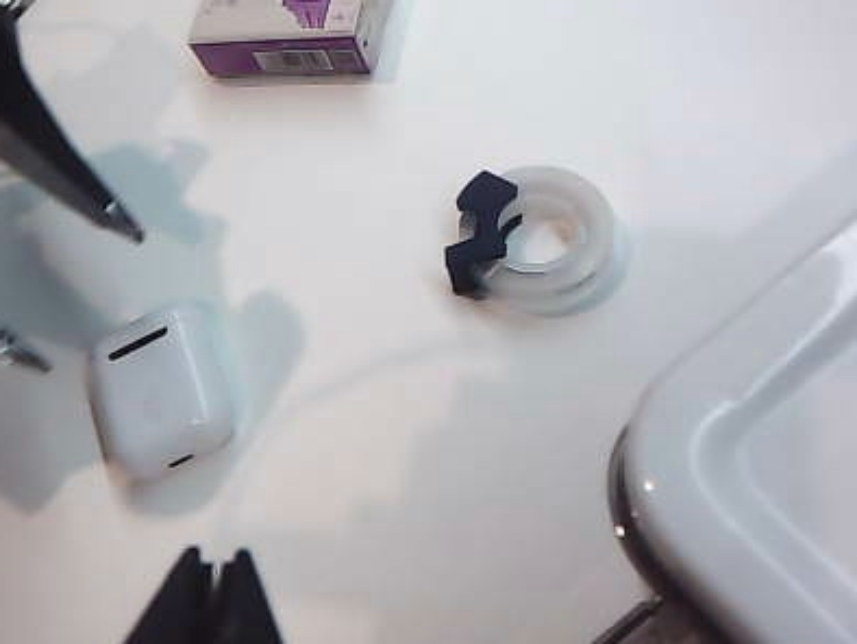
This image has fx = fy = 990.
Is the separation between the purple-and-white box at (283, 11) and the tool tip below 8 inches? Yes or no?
No.

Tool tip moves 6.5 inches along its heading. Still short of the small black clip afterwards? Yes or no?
Yes.

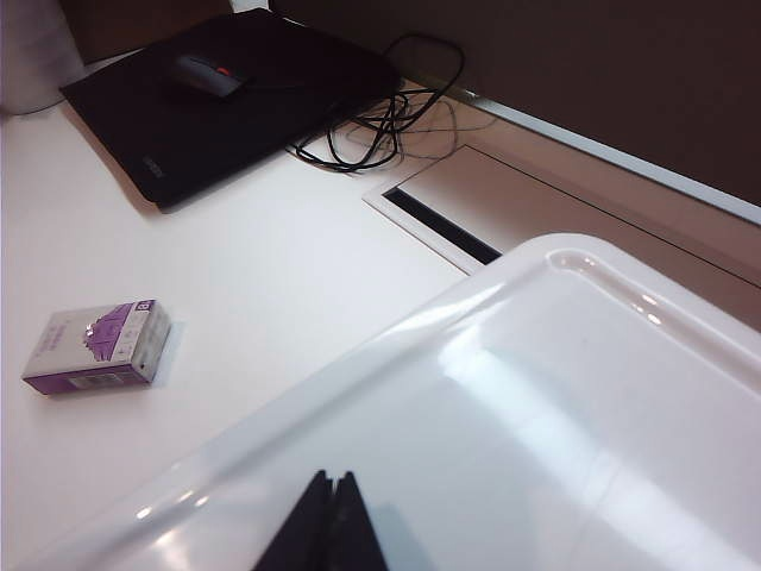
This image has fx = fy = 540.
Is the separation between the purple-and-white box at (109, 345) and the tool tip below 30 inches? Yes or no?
Yes.

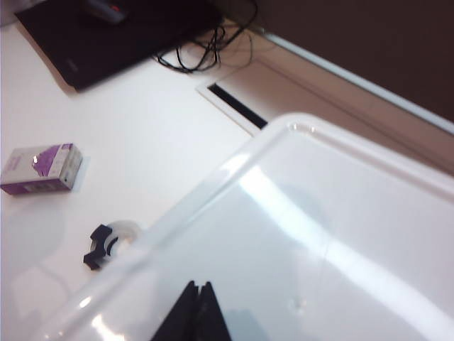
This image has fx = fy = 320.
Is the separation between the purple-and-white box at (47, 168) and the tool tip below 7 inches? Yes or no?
No.

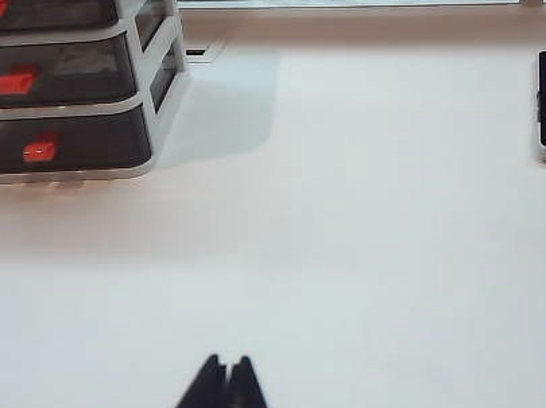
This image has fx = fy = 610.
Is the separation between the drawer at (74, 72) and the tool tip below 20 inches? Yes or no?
Yes.

